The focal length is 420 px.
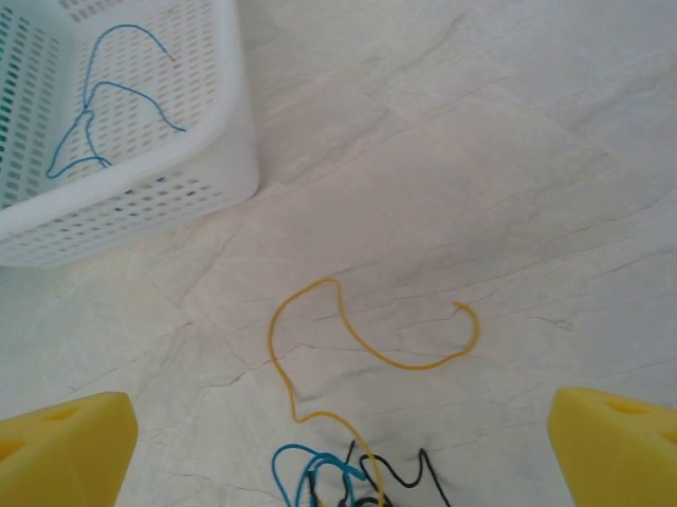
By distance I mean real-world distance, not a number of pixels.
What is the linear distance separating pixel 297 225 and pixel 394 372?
0.12m

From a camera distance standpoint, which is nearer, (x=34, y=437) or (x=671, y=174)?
(x=34, y=437)

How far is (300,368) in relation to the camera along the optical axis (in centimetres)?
24.5

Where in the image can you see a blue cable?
(88,109)

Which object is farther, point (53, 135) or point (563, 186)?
point (53, 135)

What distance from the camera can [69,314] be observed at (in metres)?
0.31

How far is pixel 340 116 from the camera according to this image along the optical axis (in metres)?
0.30

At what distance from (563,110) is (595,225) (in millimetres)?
79

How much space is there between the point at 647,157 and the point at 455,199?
0.10 m

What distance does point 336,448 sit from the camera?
223mm

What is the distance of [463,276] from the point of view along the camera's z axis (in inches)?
9.27

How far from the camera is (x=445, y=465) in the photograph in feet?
0.67

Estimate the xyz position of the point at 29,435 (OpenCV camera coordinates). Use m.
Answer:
(-0.053, 0.031, 0.071)

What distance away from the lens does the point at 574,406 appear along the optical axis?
84mm

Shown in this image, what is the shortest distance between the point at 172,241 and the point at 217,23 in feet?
0.52

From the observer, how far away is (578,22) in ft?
0.90

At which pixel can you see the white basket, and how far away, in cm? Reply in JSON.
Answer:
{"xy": [227, 158], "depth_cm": 23.0}

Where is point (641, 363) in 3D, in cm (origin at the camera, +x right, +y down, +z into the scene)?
(14.6, 5.2, 19.6)

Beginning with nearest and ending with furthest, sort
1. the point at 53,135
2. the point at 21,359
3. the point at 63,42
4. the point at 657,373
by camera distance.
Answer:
1. the point at 657,373
2. the point at 21,359
3. the point at 53,135
4. the point at 63,42
